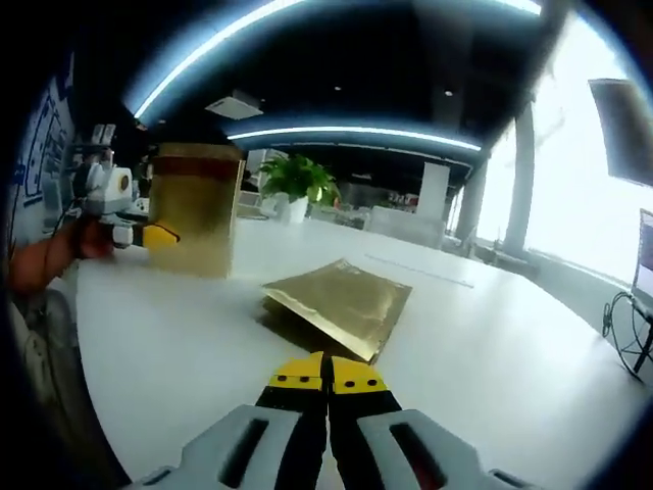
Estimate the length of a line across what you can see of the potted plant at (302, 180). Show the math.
Real size ≈ 24.7 cm
Edges: (276, 196), (324, 167)
Size in pixels = √((324 - 276)² + (196 - 167)²) = 56 px
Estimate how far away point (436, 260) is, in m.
0.699
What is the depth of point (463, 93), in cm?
204.3
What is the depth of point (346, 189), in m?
5.854
